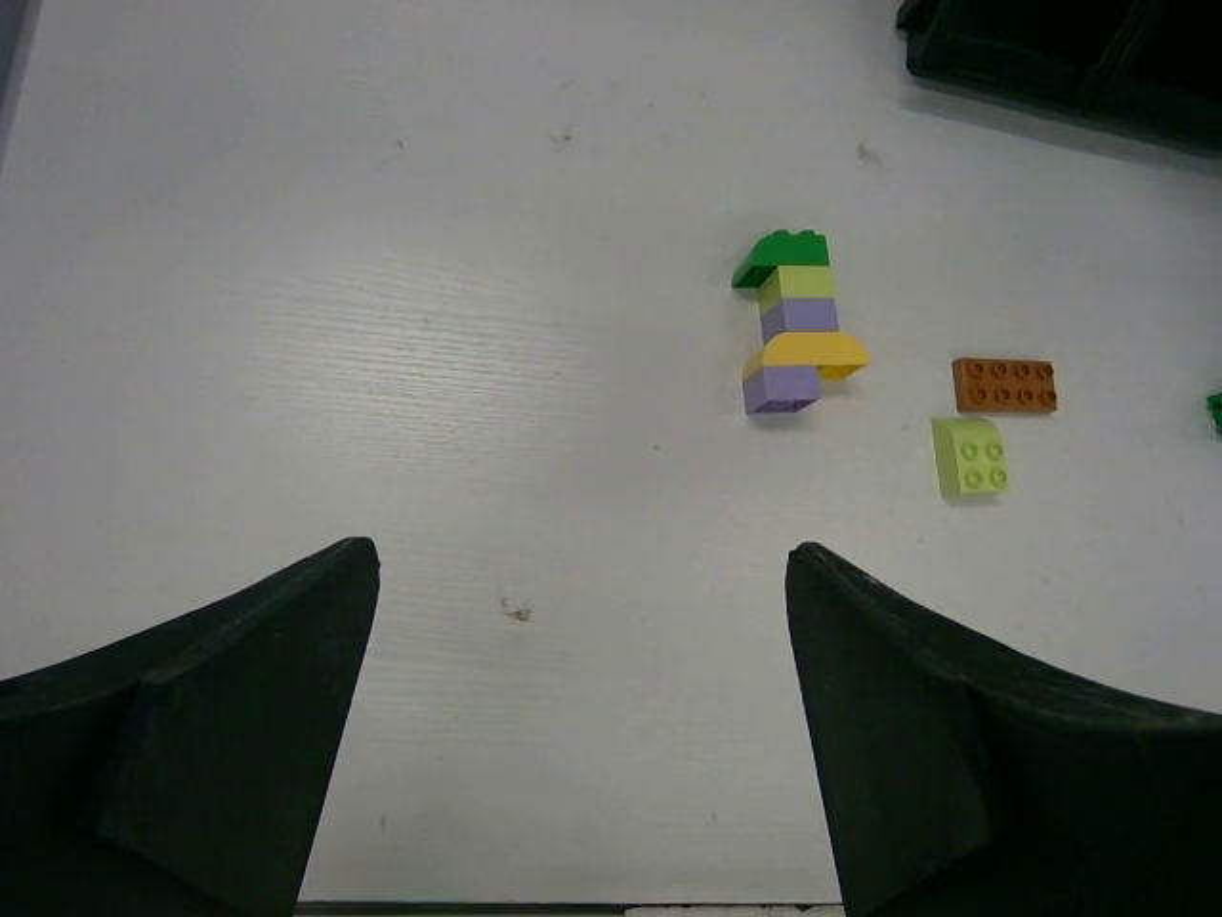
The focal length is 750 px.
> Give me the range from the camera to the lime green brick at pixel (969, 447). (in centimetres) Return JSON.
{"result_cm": 42.4}
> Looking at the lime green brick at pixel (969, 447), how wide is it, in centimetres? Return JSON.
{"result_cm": 3.8}
